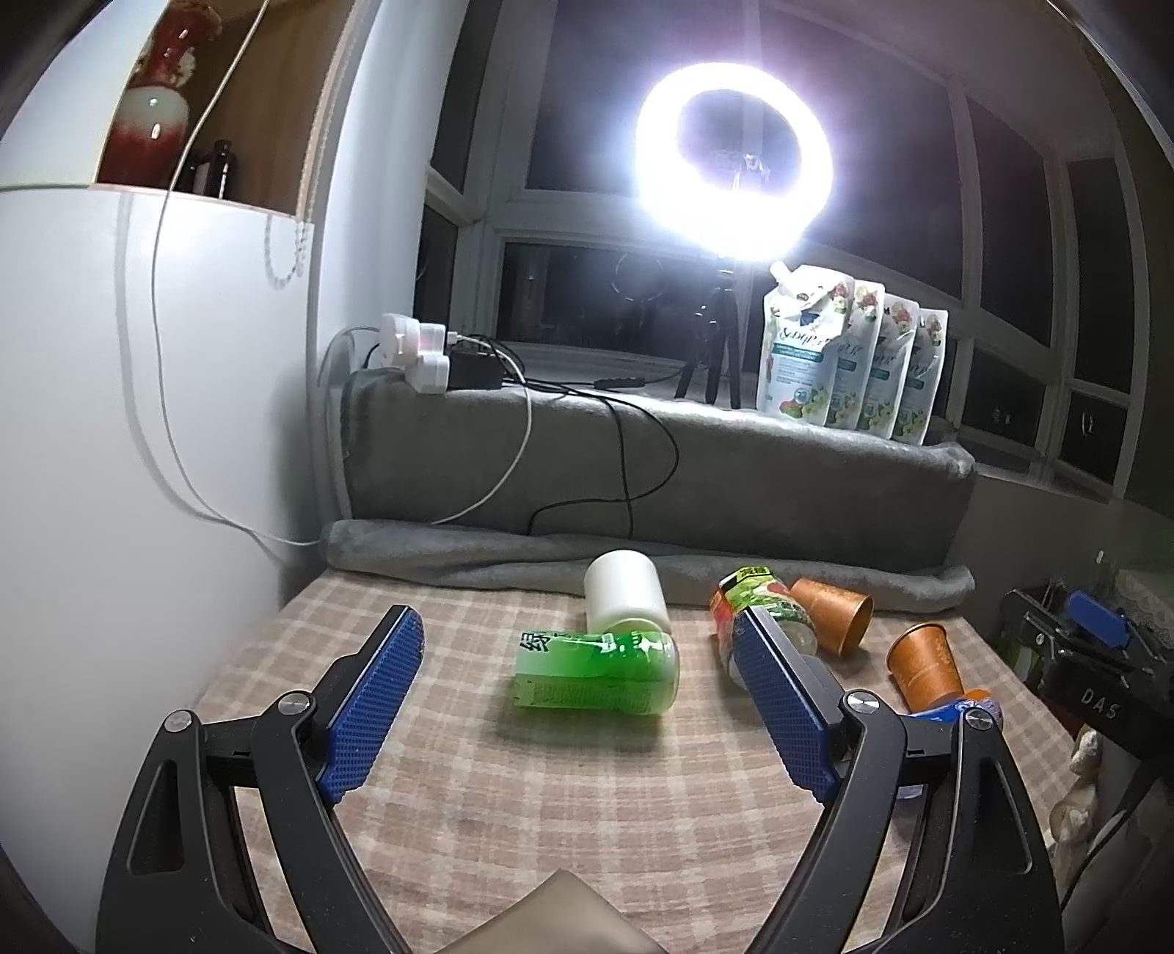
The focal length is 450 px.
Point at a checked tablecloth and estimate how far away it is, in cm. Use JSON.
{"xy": [456, 793], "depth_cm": 23.1}
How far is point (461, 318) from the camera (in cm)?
108.4
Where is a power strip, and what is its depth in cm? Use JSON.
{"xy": [419, 360], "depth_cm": 42.9}
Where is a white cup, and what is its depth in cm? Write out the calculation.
Location: (624, 599)
Edge pixels: (584, 595), (661, 591)
Span in pixels = √((661 - 584)² + (595 - 591)²) = 77 px
True span ≈ 6.7 cm
Depth = focal length × true span / span in pixels = 450 × 6.7 / 77 = 39.2 cm
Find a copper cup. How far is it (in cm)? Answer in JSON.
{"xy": [833, 624], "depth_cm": 37.0}
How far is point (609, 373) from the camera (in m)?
1.175
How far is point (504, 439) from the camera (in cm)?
46.3
